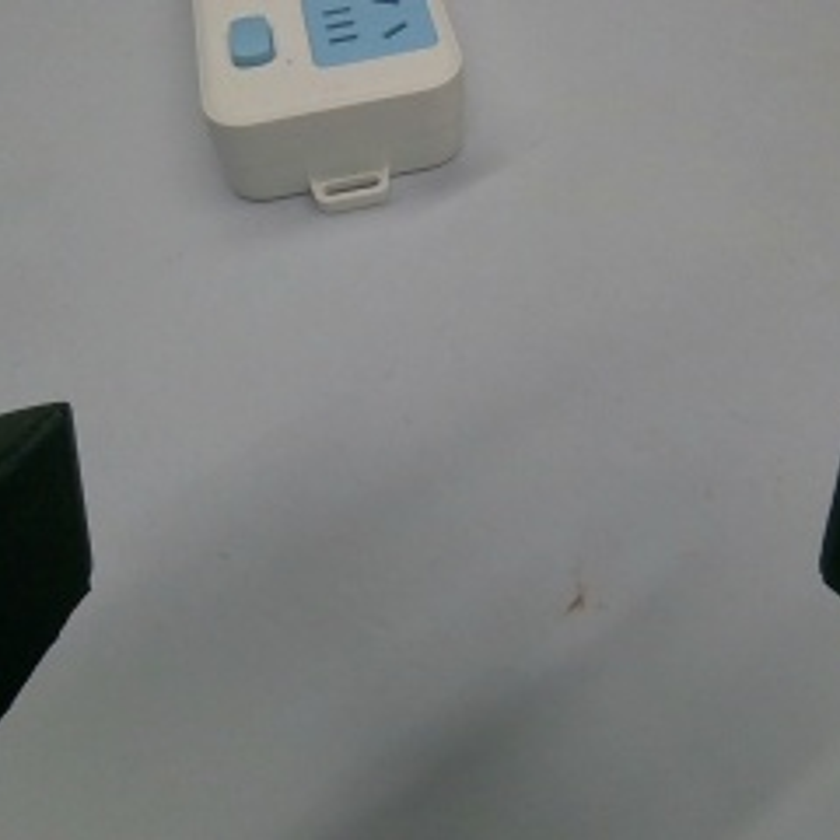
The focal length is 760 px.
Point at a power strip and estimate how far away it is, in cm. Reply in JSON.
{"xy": [330, 75], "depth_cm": 19.9}
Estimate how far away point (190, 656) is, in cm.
16.0
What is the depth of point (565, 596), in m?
0.158
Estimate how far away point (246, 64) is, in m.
0.205
